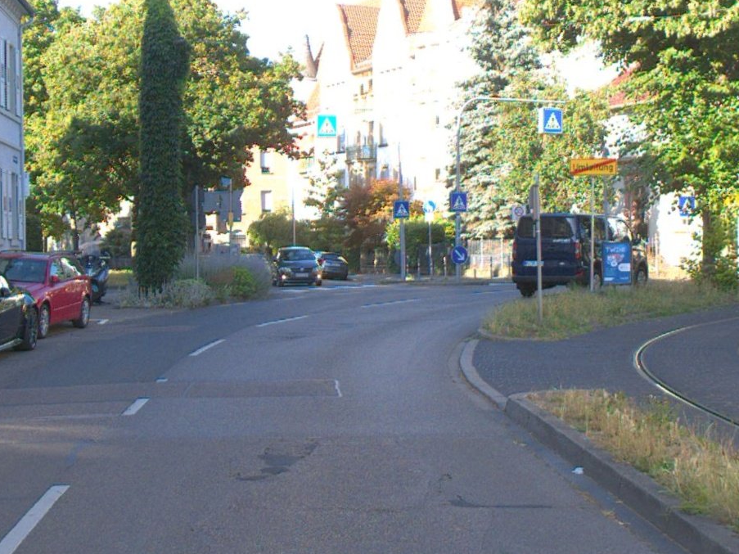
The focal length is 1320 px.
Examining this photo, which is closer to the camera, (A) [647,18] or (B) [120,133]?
(A) [647,18]

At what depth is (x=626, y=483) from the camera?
8.54m

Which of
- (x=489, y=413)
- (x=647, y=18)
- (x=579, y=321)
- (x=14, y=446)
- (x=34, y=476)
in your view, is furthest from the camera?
(x=647, y=18)

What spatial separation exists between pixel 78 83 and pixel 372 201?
89.1 ft

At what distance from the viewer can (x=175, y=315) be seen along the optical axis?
96.3 feet

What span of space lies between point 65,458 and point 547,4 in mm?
23730

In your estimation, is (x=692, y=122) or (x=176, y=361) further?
(x=692, y=122)

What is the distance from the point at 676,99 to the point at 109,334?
15.1 m

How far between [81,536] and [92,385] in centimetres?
832

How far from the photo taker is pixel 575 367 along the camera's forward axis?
16.7m

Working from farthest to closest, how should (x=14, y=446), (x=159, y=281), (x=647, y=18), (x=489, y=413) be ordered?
1. (x=159, y=281)
2. (x=647, y=18)
3. (x=489, y=413)
4. (x=14, y=446)

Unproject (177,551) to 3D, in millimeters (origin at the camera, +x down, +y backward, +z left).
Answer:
(1386, -7009, 1021)

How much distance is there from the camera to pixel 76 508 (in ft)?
26.9

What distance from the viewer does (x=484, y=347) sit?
19197 mm

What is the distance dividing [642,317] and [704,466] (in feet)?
59.7

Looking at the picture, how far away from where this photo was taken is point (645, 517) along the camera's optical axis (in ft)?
25.9

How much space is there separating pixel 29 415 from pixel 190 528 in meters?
5.83

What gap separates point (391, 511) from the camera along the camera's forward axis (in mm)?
8057

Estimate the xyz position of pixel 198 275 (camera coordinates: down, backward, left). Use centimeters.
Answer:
(-4, -3484, 453)

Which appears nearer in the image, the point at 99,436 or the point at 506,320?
the point at 99,436

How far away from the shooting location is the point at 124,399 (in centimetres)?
1381

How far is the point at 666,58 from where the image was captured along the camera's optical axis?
31.3 metres

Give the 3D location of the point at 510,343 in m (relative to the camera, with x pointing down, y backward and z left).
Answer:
(0.94, -19.92, -2.11)
